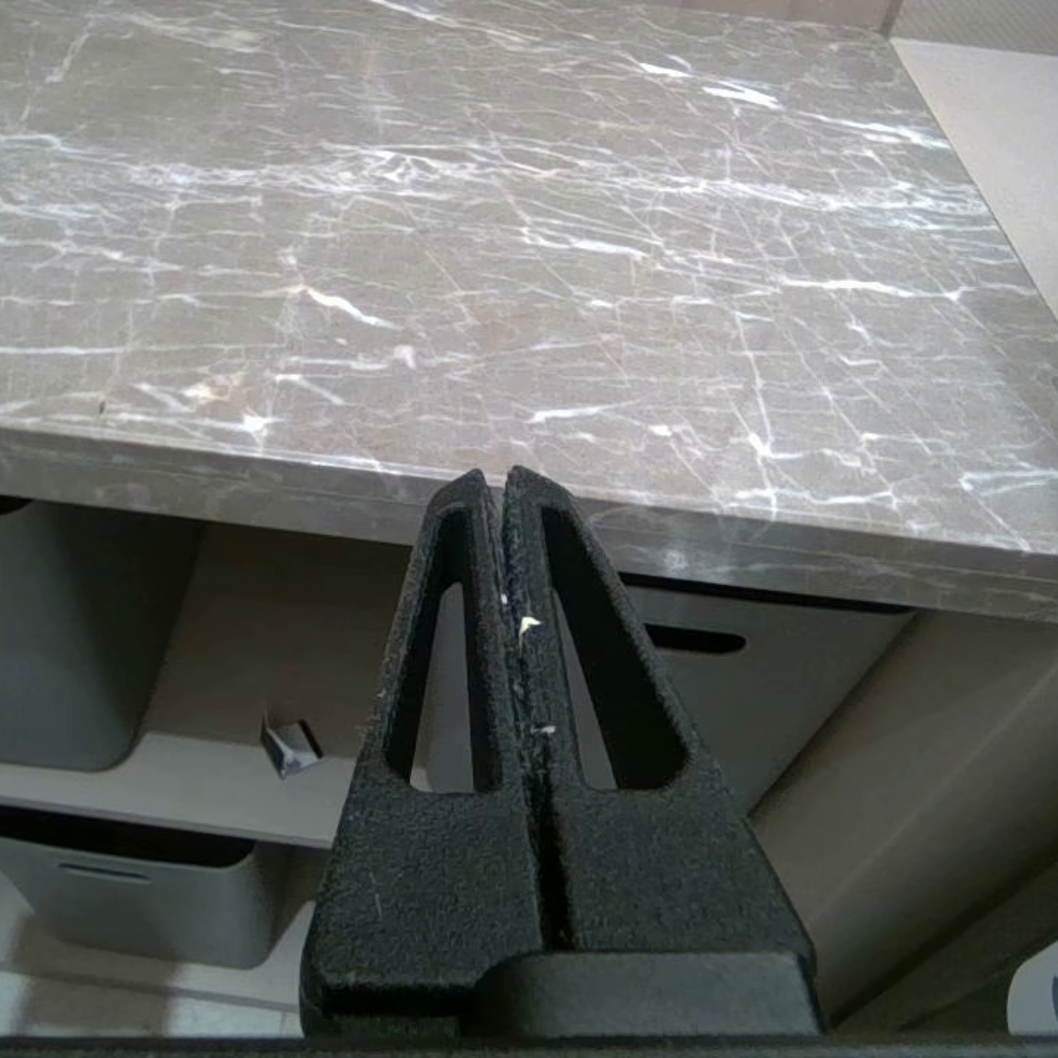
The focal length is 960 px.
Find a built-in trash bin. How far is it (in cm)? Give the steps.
Position in the image: (138, 891)
Edges: (3, 871), (278, 909)
Size in the image = sqrt((278 - 3)^2 + (909 - 871)^2) = 278 px
True size ≈ 24.8 cm
Depth = focal length * true size / size in the image = 960 * 24.8 / 278 = 85.6 cm
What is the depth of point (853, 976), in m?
0.616
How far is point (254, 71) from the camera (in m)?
0.555
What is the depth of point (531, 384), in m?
0.372
